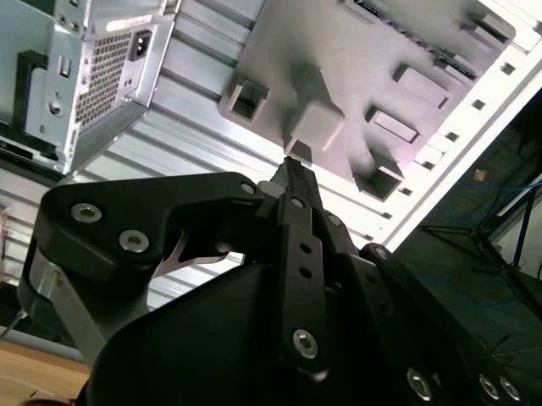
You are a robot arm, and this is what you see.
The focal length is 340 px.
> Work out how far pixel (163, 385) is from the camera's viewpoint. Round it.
The camera is 5 cm from pixel (163, 385).
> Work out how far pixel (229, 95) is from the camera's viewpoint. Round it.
The camera is 35 cm from pixel (229, 95).
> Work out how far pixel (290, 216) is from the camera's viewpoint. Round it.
The camera is 11 cm from pixel (290, 216).
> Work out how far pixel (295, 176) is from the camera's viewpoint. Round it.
The camera is 15 cm from pixel (295, 176).
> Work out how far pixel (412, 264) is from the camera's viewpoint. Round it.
The camera is 149 cm from pixel (412, 264).
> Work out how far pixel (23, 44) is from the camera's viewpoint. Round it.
The camera is 19 cm from pixel (23, 44).
